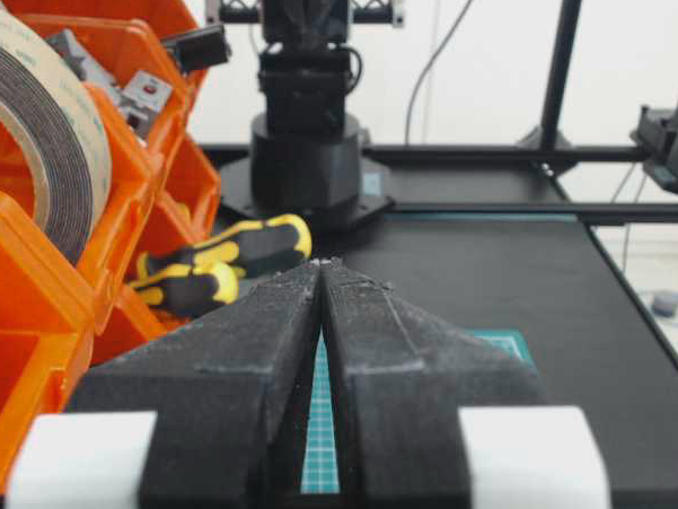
Q: How far off is the foam at (49, 139) from whoever took this picture?
(A) 12 cm
(B) 24 cm
(C) 17 cm
A: B
Q: Need depth of pixel (676, 33) from the camera.
(A) 82 cm
(B) 281 cm
(C) 123 cm
(D) 186 cm
A: D
Q: Please report the distance between the lens and pixel (606, 149).
(A) 211 cm
(B) 98 cm
A: B
Q: Let me know whether pixel (483, 120) is farther from the camera than 110 cm.
(A) Yes
(B) No
A: A
Q: Pixel (297, 116): less than 200 cm from camera?
(A) No
(B) Yes
A: B
Q: depth of pixel (454, 169)
(A) 26 cm
(B) 94 cm
(C) 49 cm
(D) 180 cm
A: B
